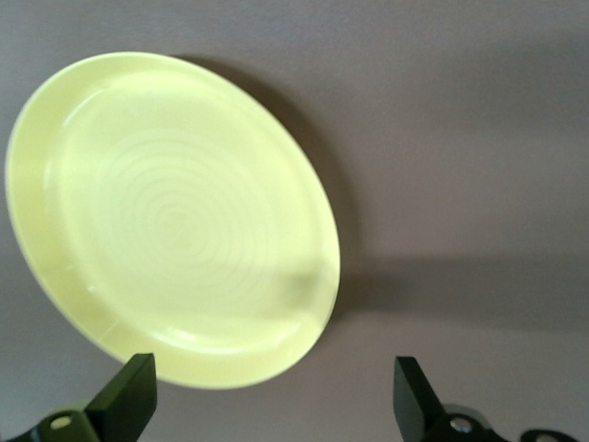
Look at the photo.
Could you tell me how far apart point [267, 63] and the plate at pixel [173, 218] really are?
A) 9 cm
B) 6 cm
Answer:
A) 9 cm
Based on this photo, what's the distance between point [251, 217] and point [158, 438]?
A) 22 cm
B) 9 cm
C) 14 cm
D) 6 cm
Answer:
A) 22 cm
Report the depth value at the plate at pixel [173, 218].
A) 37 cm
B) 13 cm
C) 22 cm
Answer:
C) 22 cm
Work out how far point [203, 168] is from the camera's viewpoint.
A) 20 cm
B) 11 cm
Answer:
A) 20 cm
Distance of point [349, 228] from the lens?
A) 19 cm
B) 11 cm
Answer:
A) 19 cm
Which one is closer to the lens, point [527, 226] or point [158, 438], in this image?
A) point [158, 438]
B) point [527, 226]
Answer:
B) point [527, 226]
